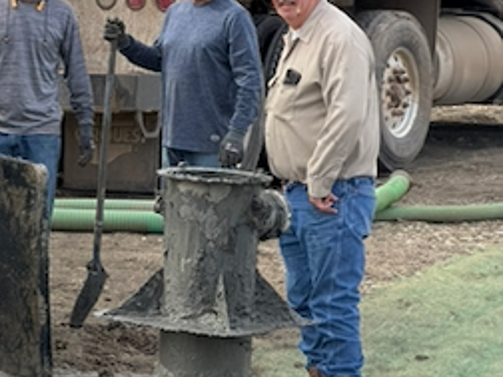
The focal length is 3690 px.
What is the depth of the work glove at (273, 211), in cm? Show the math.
Endpoints: (269, 188), (269, 240)
Physical size ≈ 17.6 cm
Size in pixels = 240 - 188 = 52 px
Distance = focal length * physical size / size in pixels = 3690 * 17.6 / 52 = 1248.9 cm
